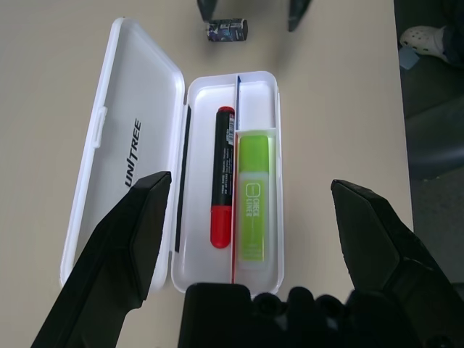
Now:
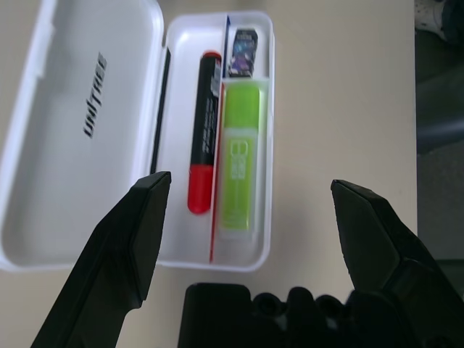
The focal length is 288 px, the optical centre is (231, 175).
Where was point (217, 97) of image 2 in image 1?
[232, 145]
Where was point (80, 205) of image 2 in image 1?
hidden
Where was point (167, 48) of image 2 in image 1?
[188, 106]
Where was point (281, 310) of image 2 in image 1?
on the gripper
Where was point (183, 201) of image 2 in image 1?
[207, 237]
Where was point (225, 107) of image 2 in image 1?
[239, 154]
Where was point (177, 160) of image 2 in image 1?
[200, 201]
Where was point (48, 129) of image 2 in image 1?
[101, 185]
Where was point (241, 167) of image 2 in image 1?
[255, 205]
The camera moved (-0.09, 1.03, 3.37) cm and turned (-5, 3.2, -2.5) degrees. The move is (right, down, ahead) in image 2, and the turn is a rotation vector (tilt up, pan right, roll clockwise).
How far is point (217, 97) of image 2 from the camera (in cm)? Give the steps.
Match in image 1: (232, 145)
Lens distortion: small
Without the rotation = (232, 145) rotated by (5, -3.2, 2.5) degrees = (218, 119)
Disparity in y = 119 - 97 = 22 px
Pixels from centre = 119 - 175 = -56 px
Depth = (focal length × move down - pixels from centre × move ahead) / disparity = (288 × 1.03 - (-56) × 3.37) / 22 = (296.64 - (-188.72)) / 22 = 485.36 / 22 = 22.1 cm
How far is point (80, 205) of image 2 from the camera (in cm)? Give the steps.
Match in image 1: hidden, so can't triangulate
Depth ≈ 16.0 cm
